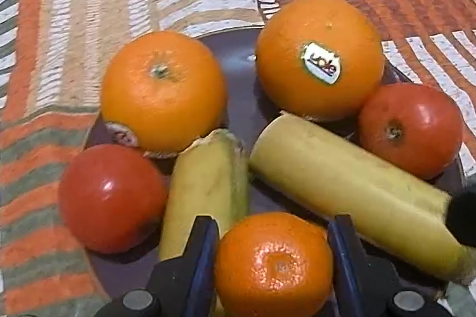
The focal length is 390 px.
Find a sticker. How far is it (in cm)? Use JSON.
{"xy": [322, 61], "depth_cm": 17.6}
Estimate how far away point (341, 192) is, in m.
0.156
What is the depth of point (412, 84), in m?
0.177
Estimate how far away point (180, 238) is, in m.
0.137
